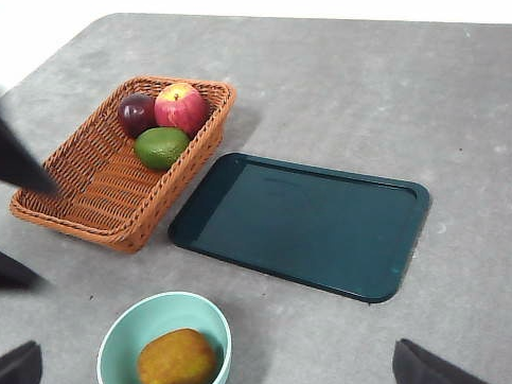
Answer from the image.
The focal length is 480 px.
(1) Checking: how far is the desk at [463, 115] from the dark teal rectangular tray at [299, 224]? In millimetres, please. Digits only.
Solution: 260
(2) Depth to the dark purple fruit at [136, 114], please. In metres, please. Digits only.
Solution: 0.646
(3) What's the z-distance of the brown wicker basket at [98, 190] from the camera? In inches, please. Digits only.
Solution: 25.4
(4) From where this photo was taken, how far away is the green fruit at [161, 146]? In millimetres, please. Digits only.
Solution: 600
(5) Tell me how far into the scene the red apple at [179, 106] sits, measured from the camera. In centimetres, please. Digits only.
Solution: 61.8
